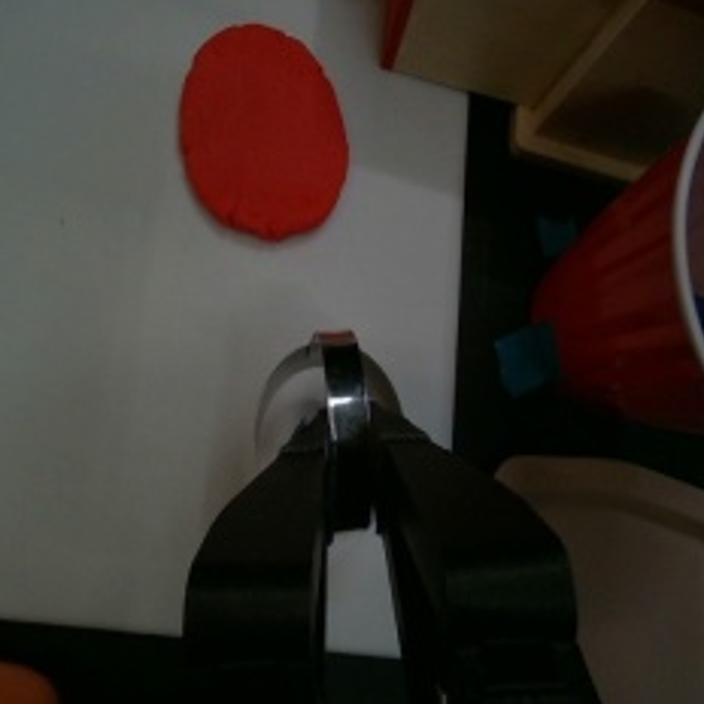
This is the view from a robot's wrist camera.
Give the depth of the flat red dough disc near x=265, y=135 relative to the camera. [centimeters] approximately 22.0 cm
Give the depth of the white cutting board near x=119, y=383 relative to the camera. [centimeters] approximately 20.8 cm
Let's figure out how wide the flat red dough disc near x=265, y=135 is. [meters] approximately 0.076 m
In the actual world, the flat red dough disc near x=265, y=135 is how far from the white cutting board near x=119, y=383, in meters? approximately 0.107 m
